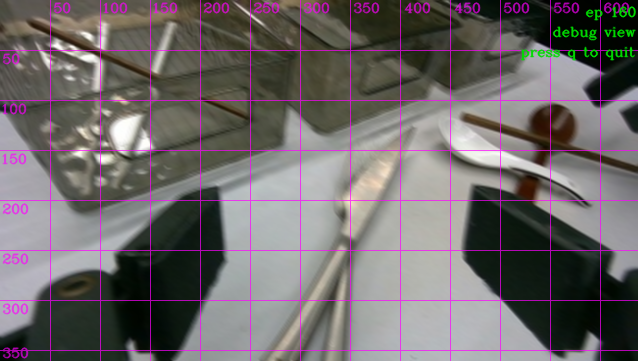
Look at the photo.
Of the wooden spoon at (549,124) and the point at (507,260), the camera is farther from the wooden spoon at (549,124).
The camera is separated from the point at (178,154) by 20.7 centimetres.
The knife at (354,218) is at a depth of 20.5 centimetres.
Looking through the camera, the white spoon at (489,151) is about 27.7 centimetres away.
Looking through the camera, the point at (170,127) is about 25.9 centimetres away.
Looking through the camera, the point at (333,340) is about 16.4 centimetres away.
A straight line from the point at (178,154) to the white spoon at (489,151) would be 24.6 centimetres long.
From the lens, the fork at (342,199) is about 22.7 centimetres away.
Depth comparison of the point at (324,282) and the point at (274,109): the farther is the point at (274,109).
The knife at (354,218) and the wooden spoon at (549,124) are 24.2 centimetres apart.
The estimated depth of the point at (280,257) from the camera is 19.5 centimetres.
